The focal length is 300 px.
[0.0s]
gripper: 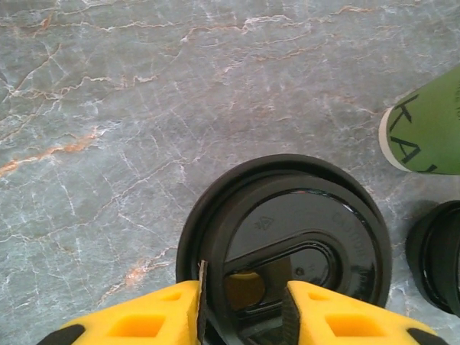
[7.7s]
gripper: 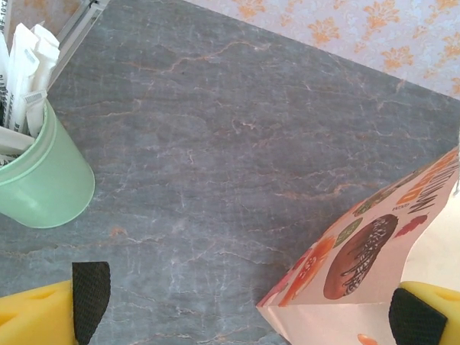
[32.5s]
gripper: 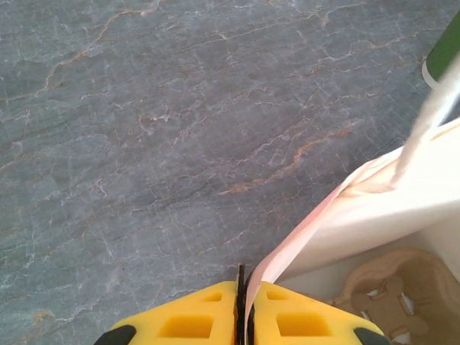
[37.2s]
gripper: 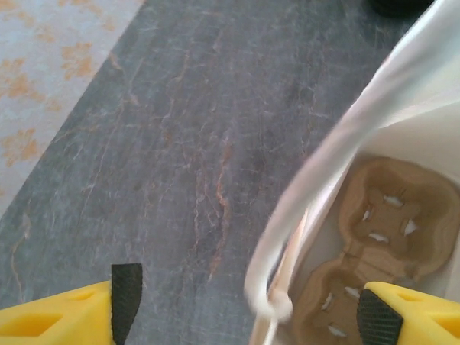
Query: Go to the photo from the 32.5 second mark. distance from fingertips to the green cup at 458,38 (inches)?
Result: About 14.3 inches
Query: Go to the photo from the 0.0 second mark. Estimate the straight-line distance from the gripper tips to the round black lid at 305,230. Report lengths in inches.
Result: About 1.2 inches
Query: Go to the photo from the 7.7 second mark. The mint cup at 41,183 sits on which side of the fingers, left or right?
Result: Left
